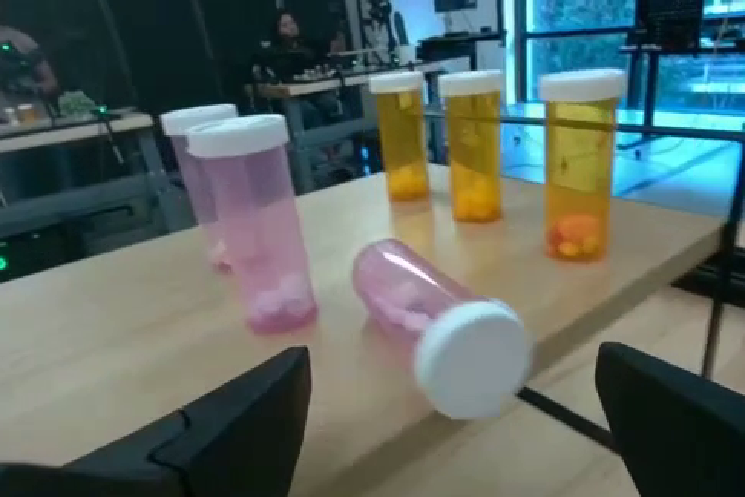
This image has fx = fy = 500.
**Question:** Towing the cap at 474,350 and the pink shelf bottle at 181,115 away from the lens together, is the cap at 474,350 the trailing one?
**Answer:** yes

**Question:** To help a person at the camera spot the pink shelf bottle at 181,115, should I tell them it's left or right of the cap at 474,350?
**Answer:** left

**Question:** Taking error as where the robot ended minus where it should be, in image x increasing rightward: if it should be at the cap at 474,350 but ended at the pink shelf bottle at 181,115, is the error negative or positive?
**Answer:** negative

